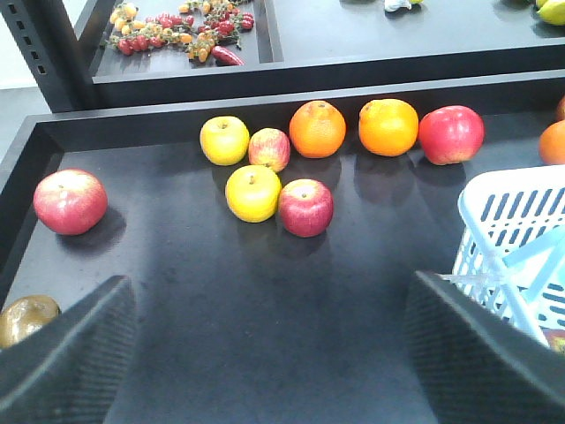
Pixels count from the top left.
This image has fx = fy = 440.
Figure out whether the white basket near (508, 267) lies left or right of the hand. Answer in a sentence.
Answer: With respect to the fingers, the white basket near (508, 267) is located on the right.
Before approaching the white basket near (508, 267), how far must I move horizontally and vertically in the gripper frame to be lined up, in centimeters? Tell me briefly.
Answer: You'd move 21.2 cm to the right and 13.2 cm down.
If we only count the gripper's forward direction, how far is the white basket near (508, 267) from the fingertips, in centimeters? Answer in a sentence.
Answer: Only counting the approach direction, the white basket near (508, 267) is forward of the fingertip plane by 23.1 cm.
